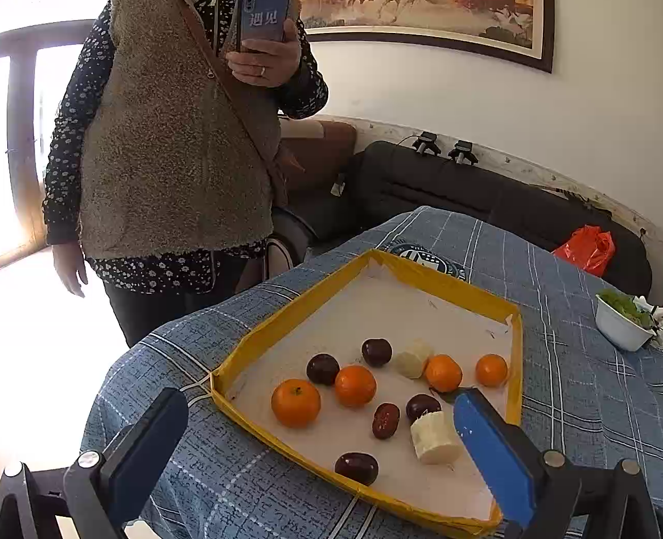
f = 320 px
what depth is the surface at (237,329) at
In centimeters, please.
It's 30.3 centimeters away.
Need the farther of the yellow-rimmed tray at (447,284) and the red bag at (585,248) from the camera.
the red bag
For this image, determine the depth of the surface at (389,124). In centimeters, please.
The camera is 185.9 centimeters from the surface at (389,124).
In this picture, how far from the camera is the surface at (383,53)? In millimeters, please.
Depth: 1704 millimeters.
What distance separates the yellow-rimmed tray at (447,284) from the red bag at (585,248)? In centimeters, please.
That's roughly 102.1 centimeters.
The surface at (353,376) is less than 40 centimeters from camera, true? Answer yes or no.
Yes
